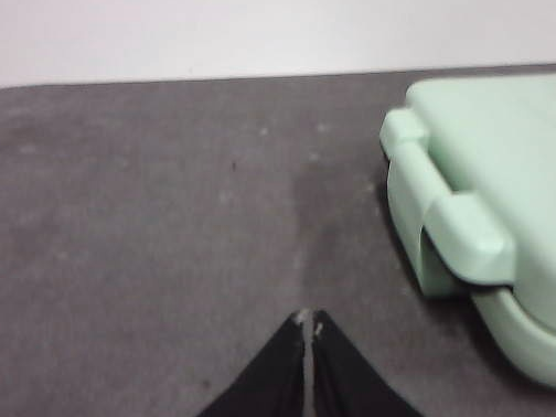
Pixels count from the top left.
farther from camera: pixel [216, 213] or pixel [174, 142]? pixel [174, 142]
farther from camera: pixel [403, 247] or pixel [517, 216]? pixel [403, 247]
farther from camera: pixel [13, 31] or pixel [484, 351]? pixel [13, 31]
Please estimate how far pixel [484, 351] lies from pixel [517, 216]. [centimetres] 8.5
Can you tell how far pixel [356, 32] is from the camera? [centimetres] 68.0
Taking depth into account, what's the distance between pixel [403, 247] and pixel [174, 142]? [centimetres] 27.2
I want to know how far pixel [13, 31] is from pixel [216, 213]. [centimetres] 45.8
